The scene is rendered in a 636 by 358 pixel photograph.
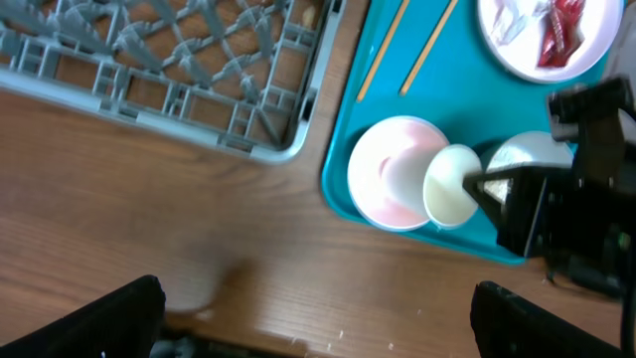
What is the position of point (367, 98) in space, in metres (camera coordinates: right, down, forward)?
(0.056, -0.095, 0.380)

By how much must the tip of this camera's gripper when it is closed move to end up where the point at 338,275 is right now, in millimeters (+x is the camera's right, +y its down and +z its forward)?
(24, 84, 300)

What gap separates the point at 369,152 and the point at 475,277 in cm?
22.6

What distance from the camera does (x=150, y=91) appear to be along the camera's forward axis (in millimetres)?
351

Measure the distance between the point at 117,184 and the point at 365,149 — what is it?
276mm

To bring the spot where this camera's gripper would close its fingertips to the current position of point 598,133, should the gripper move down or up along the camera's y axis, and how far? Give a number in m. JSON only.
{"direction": "up", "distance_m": 0.066}

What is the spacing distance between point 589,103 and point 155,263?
17.00 inches

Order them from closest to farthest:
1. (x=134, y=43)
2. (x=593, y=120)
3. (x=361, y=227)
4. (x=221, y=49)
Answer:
1. (x=593, y=120)
2. (x=134, y=43)
3. (x=221, y=49)
4. (x=361, y=227)

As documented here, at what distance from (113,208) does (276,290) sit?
20.8cm

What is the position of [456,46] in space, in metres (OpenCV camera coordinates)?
(0.166, -0.162, 0.388)

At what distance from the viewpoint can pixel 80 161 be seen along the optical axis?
1.150 ft

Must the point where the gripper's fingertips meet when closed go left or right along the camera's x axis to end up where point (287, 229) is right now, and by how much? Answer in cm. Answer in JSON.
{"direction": "left", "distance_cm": 3.7}

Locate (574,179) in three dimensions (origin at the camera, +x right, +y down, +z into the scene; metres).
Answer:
(0.182, 0.000, 0.228)

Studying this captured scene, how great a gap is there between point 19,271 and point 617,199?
0.550 meters

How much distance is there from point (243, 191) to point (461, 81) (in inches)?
11.57

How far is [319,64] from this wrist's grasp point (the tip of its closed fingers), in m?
0.221

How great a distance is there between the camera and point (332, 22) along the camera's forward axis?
0.271m

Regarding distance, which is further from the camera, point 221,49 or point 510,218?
point 221,49

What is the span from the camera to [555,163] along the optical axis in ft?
1.239

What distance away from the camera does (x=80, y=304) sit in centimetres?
36.2

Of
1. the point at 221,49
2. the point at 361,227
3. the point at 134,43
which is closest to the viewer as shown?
the point at 134,43

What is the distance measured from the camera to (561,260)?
0.397 m

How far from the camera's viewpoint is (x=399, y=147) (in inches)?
14.10

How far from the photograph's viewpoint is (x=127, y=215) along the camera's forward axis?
36.1 cm

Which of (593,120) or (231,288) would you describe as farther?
(231,288)

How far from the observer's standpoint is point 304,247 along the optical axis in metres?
0.388
